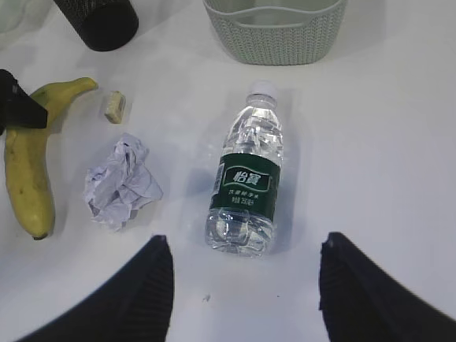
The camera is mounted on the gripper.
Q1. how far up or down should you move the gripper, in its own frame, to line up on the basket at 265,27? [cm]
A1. Up by 3.8 cm.

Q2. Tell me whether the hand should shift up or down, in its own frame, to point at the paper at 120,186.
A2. Down.

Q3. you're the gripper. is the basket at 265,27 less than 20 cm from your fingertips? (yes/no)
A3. No.

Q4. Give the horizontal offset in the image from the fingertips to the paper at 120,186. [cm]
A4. Left by 11.5 cm.

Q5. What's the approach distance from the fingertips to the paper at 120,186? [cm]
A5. 23.7 cm.

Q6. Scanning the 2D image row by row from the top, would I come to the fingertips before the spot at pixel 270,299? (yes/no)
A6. Yes.

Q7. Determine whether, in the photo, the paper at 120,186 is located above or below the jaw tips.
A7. Above.

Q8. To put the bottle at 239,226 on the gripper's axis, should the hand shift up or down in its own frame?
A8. Down.

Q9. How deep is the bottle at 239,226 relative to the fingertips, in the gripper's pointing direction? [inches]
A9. 7.0 in.

